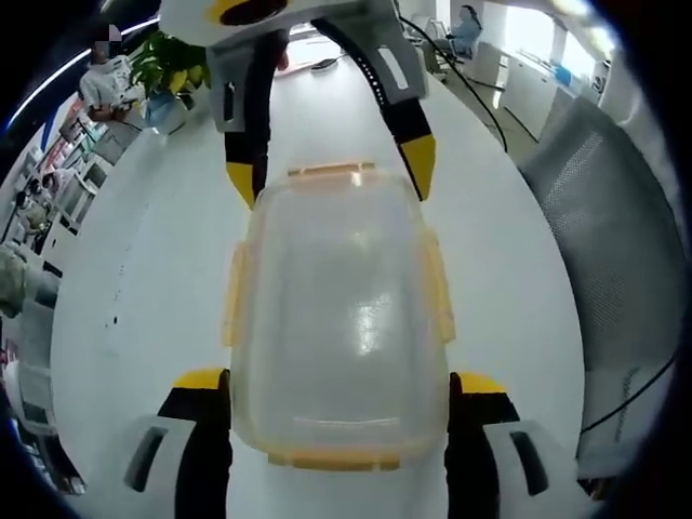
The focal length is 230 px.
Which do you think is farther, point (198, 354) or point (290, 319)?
point (198, 354)

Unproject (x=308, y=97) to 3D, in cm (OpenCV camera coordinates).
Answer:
(-7.3, -35.2, 37.6)

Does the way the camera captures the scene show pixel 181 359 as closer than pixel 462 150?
Yes

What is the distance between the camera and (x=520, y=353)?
147 mm

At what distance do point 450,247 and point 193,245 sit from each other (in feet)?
0.942

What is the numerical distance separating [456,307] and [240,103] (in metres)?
0.217

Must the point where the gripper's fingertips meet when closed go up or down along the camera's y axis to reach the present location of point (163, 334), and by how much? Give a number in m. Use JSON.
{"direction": "down", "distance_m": 0.025}

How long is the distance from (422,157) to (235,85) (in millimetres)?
121

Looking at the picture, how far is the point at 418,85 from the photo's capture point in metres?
0.086

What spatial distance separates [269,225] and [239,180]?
0.139ft

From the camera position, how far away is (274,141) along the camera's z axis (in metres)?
0.307

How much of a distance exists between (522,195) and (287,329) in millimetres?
311

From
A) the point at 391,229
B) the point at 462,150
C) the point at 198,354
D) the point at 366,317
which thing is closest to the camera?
the point at 366,317

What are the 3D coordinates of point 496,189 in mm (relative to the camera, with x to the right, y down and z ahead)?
(190, -96, 225)

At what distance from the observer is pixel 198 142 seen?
0.367 metres

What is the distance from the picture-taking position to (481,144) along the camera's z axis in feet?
0.872

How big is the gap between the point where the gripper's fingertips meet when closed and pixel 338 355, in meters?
0.003

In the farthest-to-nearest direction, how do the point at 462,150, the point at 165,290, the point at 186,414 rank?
the point at 462,150, the point at 165,290, the point at 186,414

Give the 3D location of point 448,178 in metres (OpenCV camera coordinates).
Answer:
(0.123, -0.105, 0.236)

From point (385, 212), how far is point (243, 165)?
0.104m

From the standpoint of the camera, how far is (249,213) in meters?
0.242

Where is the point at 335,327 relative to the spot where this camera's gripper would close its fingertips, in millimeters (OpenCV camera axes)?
(-2, -15, 10)

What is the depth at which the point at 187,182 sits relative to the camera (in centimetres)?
30.0

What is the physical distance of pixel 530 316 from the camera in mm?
159

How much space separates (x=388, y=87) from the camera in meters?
0.089

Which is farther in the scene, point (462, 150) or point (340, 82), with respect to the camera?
point (340, 82)

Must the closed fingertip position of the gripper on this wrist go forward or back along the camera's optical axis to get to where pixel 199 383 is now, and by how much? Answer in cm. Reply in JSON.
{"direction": "back", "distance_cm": 5.0}
